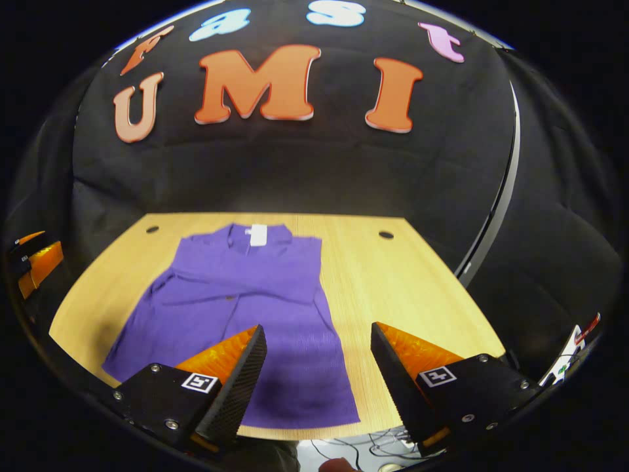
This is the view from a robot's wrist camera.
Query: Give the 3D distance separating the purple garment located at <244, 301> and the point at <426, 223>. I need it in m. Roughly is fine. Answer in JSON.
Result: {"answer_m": 0.78}
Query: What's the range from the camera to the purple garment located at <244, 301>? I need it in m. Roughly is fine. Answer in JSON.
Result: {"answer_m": 0.37}
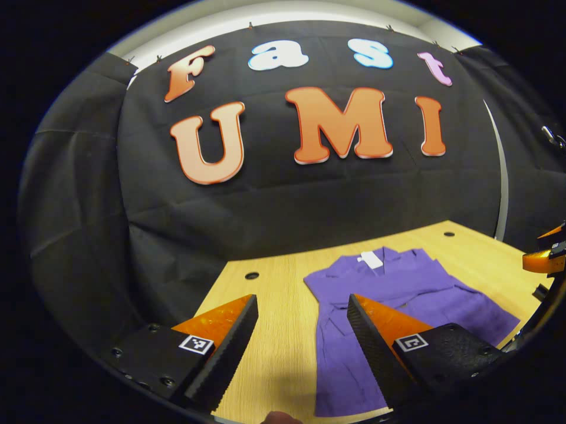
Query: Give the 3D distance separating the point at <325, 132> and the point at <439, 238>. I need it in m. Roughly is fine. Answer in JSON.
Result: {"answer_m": 0.69}
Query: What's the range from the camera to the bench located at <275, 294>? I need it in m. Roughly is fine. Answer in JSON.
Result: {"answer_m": 0.53}
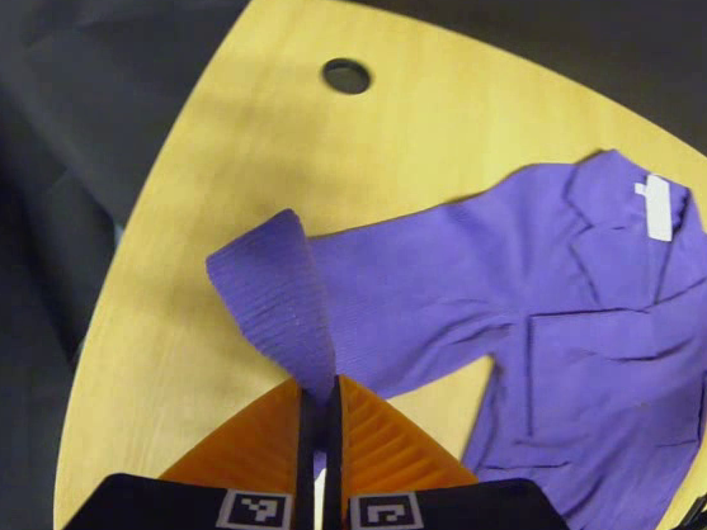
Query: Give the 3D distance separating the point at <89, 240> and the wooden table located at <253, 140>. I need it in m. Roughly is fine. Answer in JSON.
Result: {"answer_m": 0.66}
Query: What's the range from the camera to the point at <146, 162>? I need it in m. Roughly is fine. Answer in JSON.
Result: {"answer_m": 0.67}
